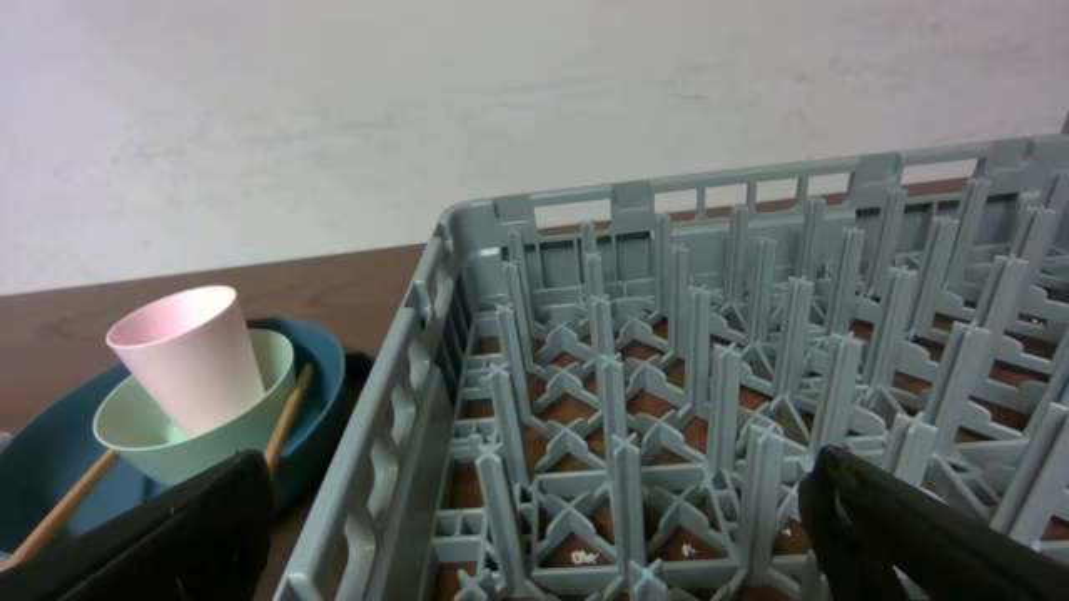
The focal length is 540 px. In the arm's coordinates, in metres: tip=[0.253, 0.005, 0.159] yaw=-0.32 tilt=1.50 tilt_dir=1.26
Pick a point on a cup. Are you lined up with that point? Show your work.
Cup: pixel (179, 343)
Going straight down, the gripper lands: below the image
Gap right in the image: about -0.218 m
Gap up in the image: about 0.193 m
Image right, in the arm's axes = (cos(yaw), sin(yaw)) = (cos(-0.32), sin(-0.32)) = (0.949, -0.315)
Image up, in the arm's axes = (-sin(yaw), cos(yaw)) = (0.315, 0.949)
Move = gap right * image right + gap up * image up = -0.218 * (0.949, -0.315) + 0.193 * (0.315, 0.949) = (-0.146, 0.252) m
New position = tip + move = (0.253, 0.005) + (-0.146, 0.252) = (0.107, 0.257) m
Length of the move = sqrt((-0.146)^2 + 0.252^2) = 0.291 m
Lined up (within 0.02 m)? 0.291 >= 0.02, so no
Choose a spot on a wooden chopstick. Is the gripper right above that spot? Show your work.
Wooden chopstick: pixel (91, 478)
Going straight down, the gripper lands: below the image
Gap right in the image: about -0.268 m
Gap up in the image: about 0.145 m
Image right, in the arm's axes = (cos(yaw), sin(yaw)) = (cos(-0.32), sin(-0.32)) = (0.949, -0.315)
Image up, in the arm's axes = (-sin(yaw), cos(yaw)) = (0.315, 0.949)
Move = gap right * image right + gap up * image up = -0.268 * (0.949, -0.315) + 0.145 * (0.315, 0.949) = (-0.209, 0.222) m
New position = tip + move = (0.253, 0.005) + (-0.209, 0.222) = (0.044, 0.227) m
Length of the move = sqrt((-0.209)^2 + 0.222^2) = 0.305 m
Lined up (within 0.02 m)? 0.305 >= 0.02, so no
